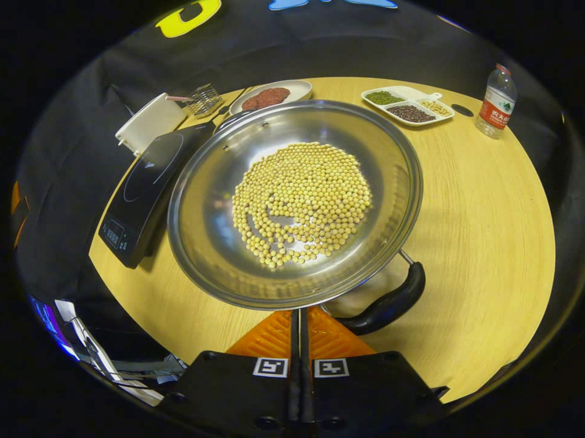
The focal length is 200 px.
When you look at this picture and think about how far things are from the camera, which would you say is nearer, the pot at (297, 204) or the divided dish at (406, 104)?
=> pot
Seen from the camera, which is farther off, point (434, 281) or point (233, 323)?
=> point (233, 323)
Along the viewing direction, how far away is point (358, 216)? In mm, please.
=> 183
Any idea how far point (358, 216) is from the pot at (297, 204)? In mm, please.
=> 67
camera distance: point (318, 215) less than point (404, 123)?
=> Yes
